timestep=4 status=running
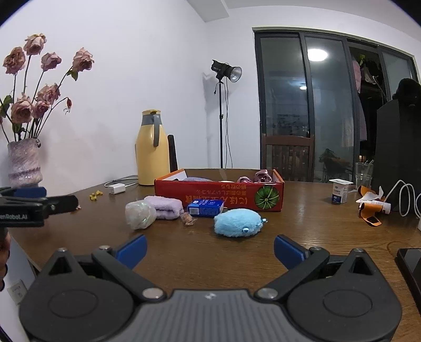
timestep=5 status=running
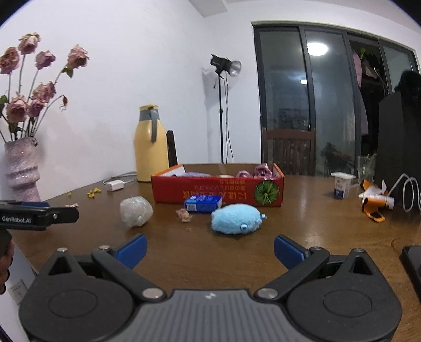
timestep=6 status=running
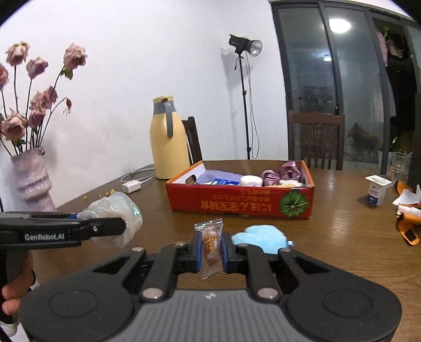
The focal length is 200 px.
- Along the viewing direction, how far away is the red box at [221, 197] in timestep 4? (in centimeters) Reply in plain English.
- Close to 47.1 cm.
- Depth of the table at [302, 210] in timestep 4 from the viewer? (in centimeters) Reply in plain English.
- The camera is 44.7 cm from the table at [302, 210] in timestep 4.
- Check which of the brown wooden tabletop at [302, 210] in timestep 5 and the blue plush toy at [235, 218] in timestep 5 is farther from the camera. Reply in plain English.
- the brown wooden tabletop
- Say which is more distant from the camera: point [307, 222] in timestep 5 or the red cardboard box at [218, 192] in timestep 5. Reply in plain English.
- The red cardboard box at [218, 192] in timestep 5 sits farther back.
